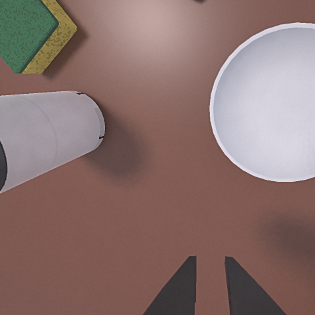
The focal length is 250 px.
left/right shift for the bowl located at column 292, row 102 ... 2.9 inches right.
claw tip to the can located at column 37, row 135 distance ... 5.7 inches.
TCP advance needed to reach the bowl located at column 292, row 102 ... 4.5 inches.
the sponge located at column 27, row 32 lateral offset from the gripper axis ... 6.2 inches left.
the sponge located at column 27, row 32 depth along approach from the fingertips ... 5.5 inches.
